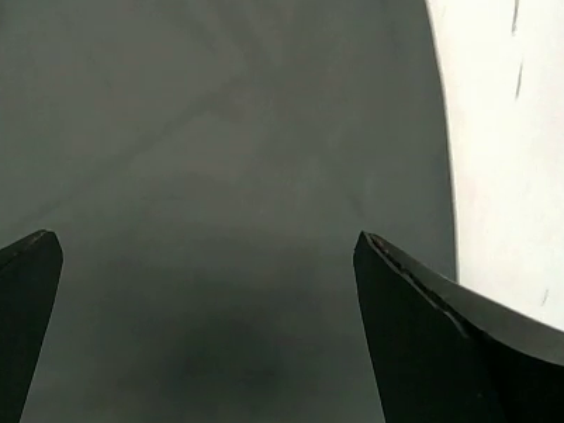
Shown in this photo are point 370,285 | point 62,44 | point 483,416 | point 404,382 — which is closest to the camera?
point 483,416

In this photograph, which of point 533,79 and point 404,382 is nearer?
point 404,382

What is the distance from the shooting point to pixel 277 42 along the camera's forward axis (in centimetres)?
27.4

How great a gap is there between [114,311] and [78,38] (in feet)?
0.452

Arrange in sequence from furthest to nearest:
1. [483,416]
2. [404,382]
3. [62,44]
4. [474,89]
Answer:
[474,89] > [62,44] > [404,382] > [483,416]

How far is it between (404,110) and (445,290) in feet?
0.632

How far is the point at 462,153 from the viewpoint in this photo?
29.1 centimetres

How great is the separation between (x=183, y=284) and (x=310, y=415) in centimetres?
9.5

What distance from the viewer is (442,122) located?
288 mm

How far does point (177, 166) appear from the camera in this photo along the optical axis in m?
0.273

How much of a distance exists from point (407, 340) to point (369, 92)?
0.625 feet

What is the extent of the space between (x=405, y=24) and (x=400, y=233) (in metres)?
0.107

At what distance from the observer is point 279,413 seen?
0.291 meters

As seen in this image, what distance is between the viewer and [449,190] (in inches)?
11.48

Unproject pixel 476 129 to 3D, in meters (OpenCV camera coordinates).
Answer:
(0.099, -0.042, 0.291)

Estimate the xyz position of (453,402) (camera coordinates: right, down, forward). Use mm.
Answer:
(27, 30, 91)

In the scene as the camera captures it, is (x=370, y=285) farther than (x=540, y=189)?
No

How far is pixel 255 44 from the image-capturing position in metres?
0.272

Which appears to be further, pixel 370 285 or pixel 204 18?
pixel 204 18

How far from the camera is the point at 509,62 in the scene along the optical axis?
0.289 metres

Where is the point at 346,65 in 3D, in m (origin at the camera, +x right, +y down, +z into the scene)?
(0.032, -0.074, 0.279)

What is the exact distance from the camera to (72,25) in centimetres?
25.9
